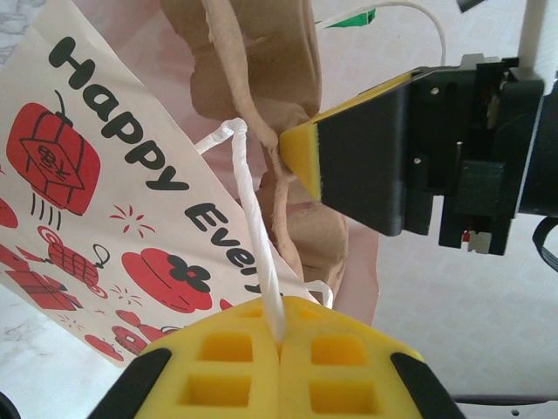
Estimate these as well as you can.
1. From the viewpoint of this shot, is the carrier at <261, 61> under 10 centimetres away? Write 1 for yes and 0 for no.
0
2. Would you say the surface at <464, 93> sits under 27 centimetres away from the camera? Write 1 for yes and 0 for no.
1
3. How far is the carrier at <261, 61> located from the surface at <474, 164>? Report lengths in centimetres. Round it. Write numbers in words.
Fourteen centimetres
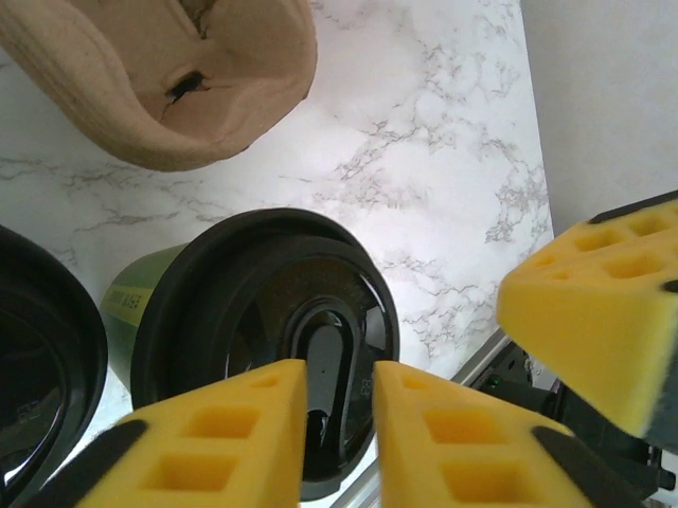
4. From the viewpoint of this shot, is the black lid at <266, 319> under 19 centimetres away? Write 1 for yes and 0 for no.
1
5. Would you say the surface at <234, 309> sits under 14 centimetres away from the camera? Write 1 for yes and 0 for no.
1
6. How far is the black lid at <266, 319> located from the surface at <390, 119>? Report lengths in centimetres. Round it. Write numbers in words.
Twenty-six centimetres
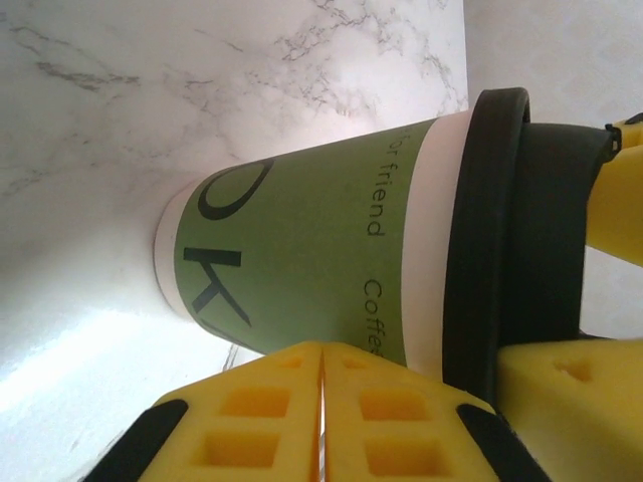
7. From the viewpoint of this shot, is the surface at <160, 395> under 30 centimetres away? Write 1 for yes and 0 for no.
1
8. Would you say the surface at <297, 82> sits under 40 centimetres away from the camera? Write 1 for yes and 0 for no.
1
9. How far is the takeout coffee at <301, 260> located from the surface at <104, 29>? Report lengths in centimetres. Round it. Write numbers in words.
Ten centimetres
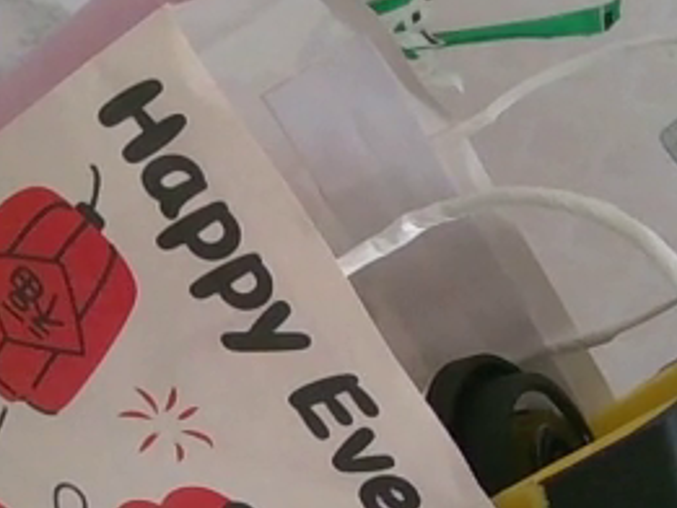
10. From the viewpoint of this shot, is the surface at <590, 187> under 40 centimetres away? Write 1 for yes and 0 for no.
0
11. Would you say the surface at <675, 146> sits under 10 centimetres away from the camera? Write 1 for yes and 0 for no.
0
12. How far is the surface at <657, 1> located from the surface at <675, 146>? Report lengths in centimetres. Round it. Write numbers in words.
Forty-five centimetres
